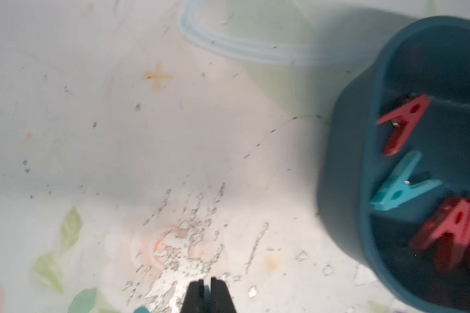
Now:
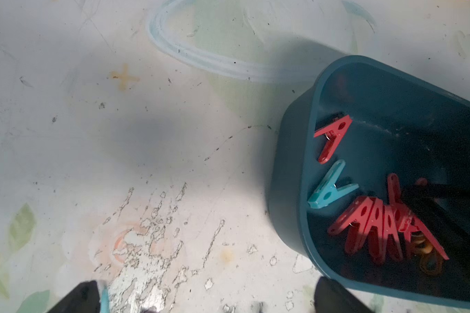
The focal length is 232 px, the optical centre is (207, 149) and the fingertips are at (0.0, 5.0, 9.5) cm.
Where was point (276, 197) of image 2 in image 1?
[329, 198]
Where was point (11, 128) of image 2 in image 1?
[59, 136]
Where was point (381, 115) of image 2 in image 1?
out of view
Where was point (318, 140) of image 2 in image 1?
[383, 128]
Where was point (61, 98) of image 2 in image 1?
[100, 103]
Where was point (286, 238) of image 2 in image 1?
[343, 244]
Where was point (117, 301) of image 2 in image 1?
[159, 303]
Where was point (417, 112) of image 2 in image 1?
out of view
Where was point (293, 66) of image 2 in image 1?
[347, 42]
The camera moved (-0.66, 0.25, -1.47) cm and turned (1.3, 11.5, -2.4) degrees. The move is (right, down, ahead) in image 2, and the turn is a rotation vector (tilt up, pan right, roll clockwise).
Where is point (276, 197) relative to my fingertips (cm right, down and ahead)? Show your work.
Match in image 1: (329, 198)
Lens distortion: small
Corrected for the turn = (329, 198) rotated by (-1.3, -11.5, 2.4) degrees = (273, 203)
Shift in y = 203 - 197 = 6 px, too small to triangulate
Estimated depth ≈ 20.2 cm
Right of the camera ≈ 6.0 cm
Down from the camera ≈ 3.9 cm
Offset = (right, down, depth) - fingertips = (6.0, 3.9, 20.2) - (0.0, 5.0, 9.5) = (6.0, -1.1, 10.7) cm
Would closing now pinch that exact spot? no
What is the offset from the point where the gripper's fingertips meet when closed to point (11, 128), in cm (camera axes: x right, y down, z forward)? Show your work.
Match in image 1: (59, 136)
Lens distortion: small
Corrected for the turn = (59, 136) rotated by (-1.3, -11.5, 2.4) degrees = (-16, 131)
Shift in x = -16 - 11 = -27 px
Pixels from centre = -16 - 207 = -223 px
Depth = (focal length × move right - pixels from centre × move ahead) / shift = (232 × (-0.66) - (-223) × (-1.47)) / (-27) = (-153.12 - 327.81) / (-27) = -480.93 / (-27) = 17.8 cm
Right of the camera = (x - centre x) × depth / focal length = (11 - 207) × 17.8 / 232 = -15.0 cm
Down from the camera = (y - centre y) × depth / focal length = (128 - 149) × 17.8 / 232 = -1.6 cm
Offset = (right, down, depth) - fingertips = (-15.0, -1.6, 17.8) - (0.0, 5.0, 9.5) = (-15.0, -6.6, 8.3) cm
Would closing now pinch that exact spot? no
